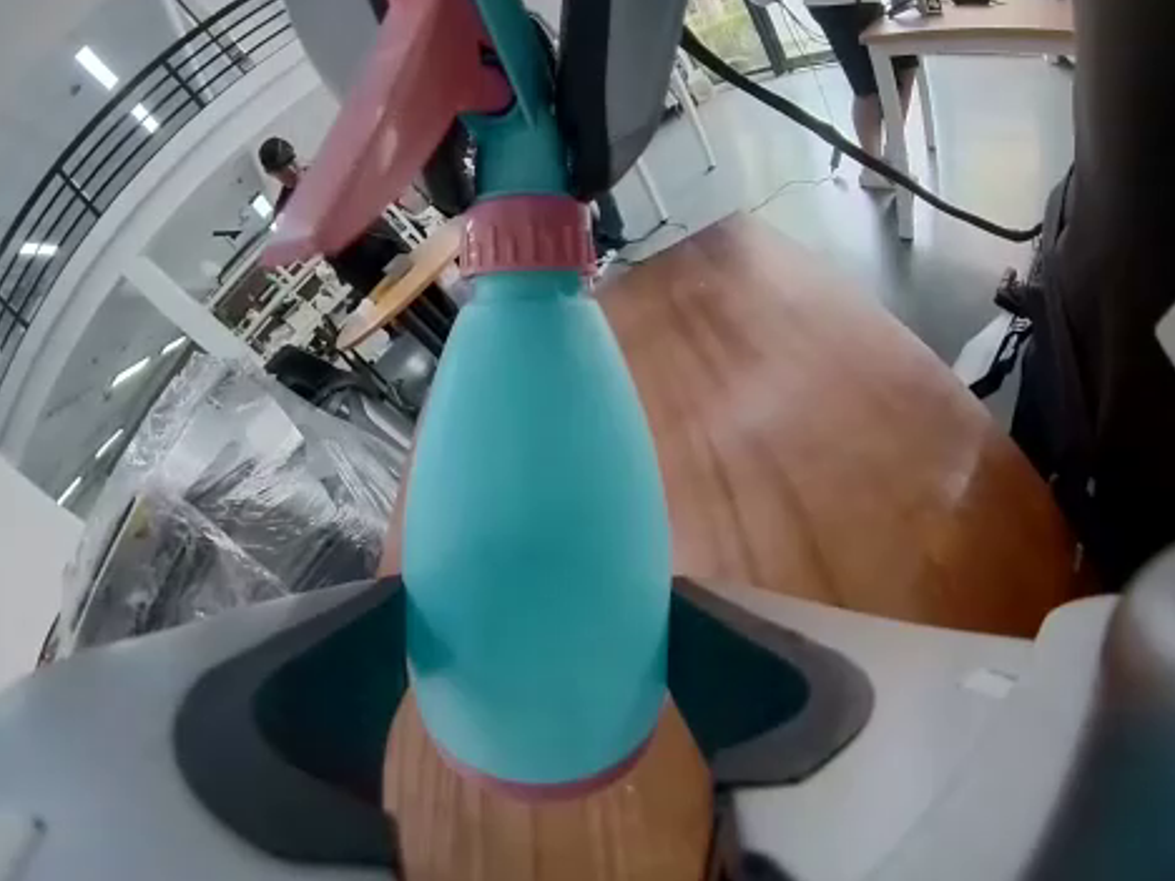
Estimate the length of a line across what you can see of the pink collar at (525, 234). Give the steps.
Actual size ≈ 2.4 cm
Edge pixels: (463, 234), (588, 234)
Apparent size = 588 - 463 = 125 px
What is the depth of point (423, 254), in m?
1.673
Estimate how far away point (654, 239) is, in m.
2.000
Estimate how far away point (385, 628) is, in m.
0.068
